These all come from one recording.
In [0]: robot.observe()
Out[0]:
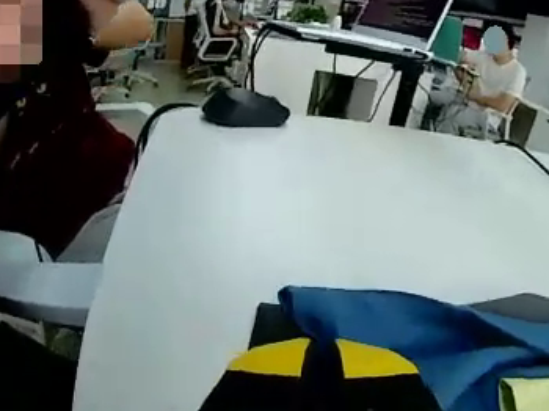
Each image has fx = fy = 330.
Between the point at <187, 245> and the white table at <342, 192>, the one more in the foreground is the point at <187, 245>.
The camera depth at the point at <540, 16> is 392.1 centimetres.
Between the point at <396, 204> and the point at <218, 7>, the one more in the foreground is the point at <396, 204>.
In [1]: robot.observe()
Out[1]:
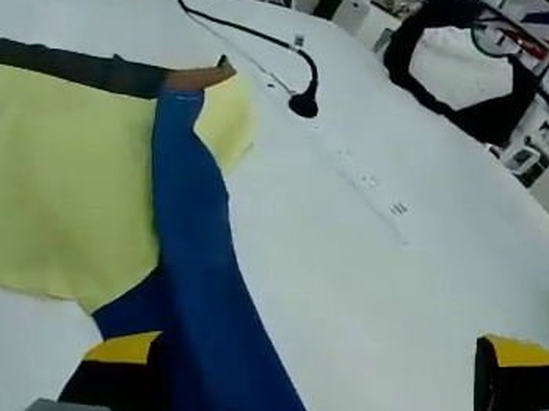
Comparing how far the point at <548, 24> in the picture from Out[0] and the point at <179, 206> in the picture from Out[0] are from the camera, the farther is the point at <548, 24> in the picture from Out[0].
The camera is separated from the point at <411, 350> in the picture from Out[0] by 12.4 centimetres.
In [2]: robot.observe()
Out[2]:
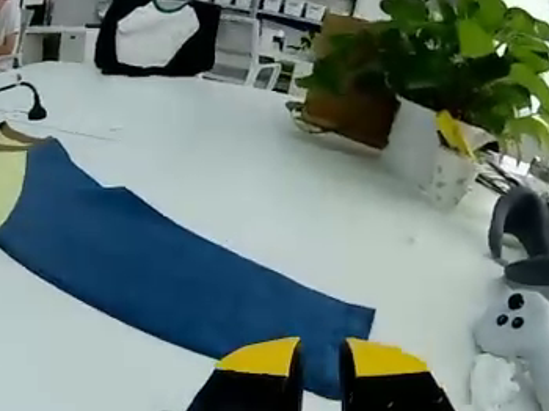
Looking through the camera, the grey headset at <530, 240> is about 33.9 centimetres away.
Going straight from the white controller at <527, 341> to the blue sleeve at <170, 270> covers 27.7 centimetres.
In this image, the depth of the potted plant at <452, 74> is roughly 38.0 centimetres.
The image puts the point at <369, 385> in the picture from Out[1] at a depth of 17.7 centimetres.
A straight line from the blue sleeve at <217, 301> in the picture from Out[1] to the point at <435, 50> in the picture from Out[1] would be 95.4 centimetres long.
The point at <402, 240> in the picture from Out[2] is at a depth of 35.0 centimetres.
